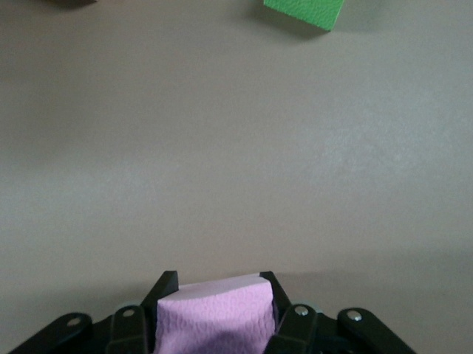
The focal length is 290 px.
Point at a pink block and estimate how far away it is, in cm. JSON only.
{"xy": [216, 313], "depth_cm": 12.3}
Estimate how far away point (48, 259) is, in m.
0.221
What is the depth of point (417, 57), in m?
0.222
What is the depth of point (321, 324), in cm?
11.1
